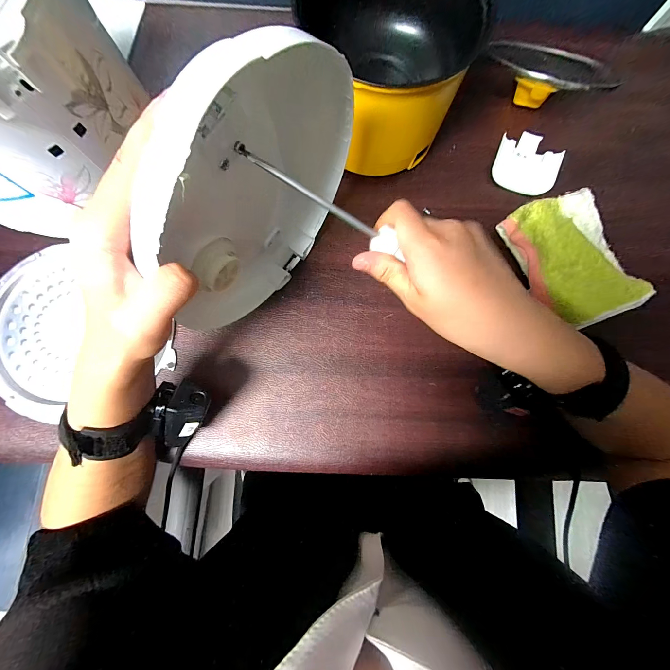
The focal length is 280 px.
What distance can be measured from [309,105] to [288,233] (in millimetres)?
124

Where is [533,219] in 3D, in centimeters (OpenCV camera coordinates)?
(21.7, -12.6, 30.8)

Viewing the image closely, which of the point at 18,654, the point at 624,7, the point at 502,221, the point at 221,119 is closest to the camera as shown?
the point at 221,119

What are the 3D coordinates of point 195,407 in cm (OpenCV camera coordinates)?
(-12.0, 6.3, 24.2)

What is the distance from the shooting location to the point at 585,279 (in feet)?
0.967

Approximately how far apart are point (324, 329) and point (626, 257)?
25.13 inches

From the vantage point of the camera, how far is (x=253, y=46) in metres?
0.118

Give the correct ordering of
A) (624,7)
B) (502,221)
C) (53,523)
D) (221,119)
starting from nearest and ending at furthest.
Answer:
(221,119), (53,523), (502,221), (624,7)

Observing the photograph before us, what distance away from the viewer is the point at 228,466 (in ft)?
1.005

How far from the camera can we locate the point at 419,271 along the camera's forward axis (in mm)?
183

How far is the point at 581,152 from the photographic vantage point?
419 millimetres

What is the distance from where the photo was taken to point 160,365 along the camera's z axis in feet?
1.027

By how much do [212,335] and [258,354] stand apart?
2.33 inches

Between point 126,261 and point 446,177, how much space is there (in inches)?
14.51

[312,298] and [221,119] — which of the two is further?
[312,298]

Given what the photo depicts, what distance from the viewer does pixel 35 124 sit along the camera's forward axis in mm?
202

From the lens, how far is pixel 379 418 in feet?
1.033

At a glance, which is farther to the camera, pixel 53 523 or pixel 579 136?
pixel 579 136

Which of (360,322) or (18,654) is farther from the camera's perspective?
(360,322)

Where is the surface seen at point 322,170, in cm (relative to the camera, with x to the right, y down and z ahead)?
(-1.2, -15.7, 26.8)

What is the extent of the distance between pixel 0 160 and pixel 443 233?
1.066 feet

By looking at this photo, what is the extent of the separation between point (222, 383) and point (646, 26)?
77.1 centimetres

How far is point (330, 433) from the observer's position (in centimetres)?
31.0
